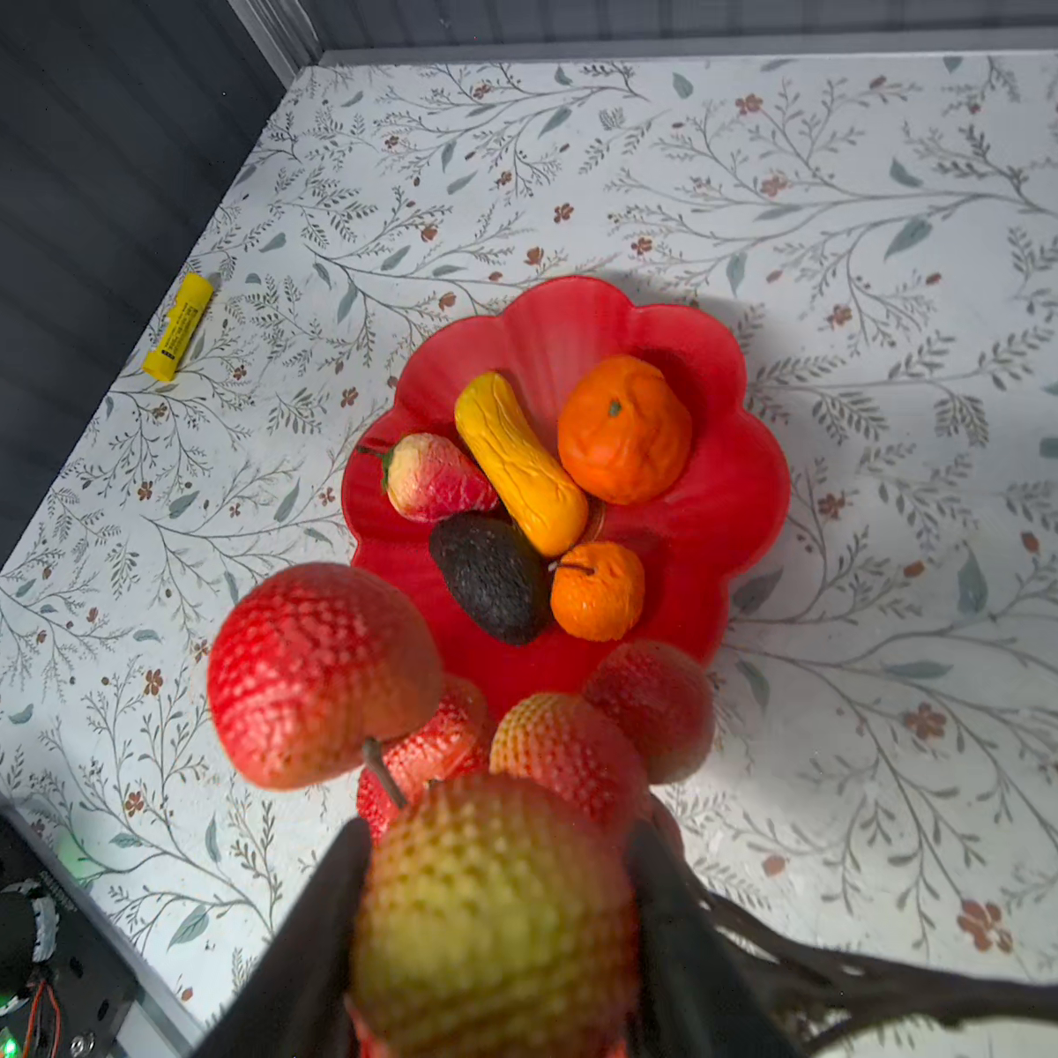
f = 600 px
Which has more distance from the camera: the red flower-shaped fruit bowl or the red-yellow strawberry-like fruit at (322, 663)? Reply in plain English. That's the red flower-shaped fruit bowl.
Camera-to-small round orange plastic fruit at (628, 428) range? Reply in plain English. That's 303 mm.
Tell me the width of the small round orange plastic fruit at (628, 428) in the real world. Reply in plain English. About 70 mm, judging by the image.
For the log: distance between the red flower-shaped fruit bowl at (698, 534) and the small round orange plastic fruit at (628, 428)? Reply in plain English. Close to 70 mm.
